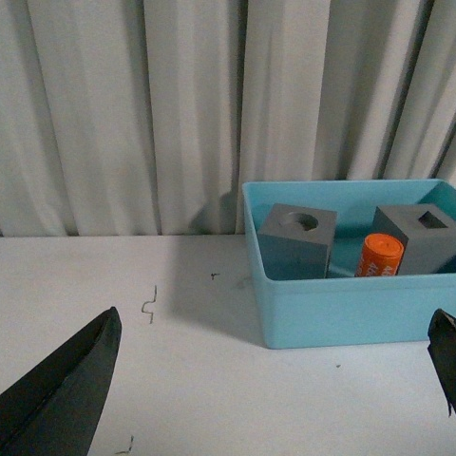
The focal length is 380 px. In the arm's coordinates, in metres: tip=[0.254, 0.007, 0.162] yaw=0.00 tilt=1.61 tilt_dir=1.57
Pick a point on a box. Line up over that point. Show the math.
Box: pixel (385, 309)
Where the gripper would land: below the picture
Error right in the picture ≈ 0.156 m
Error up in the picture ≈ 0.230 m
Picture right, in the arm's axes = (cos(yaw), sin(yaw)) = (cos(0.00), sin(0.00)) = (1.000, 0.000)
Picture up, in the arm's axes = (-sin(yaw), cos(yaw)) = (0.000, 1.000)
Move = error right × picture right + error up × picture up = 0.156 × (1.000, 0.000) + 0.230 × (0.000, 1.000) = (0.156, 0.230) m
Goal = tip + move = (0.254, 0.007) + (0.156, 0.230) = (0.410, 0.237) m
Length of the move = √(0.156² + 0.230²) = 0.278 m
Lined up before the move (within 0.02 m)? 0.278 ≥ 0.02, so no
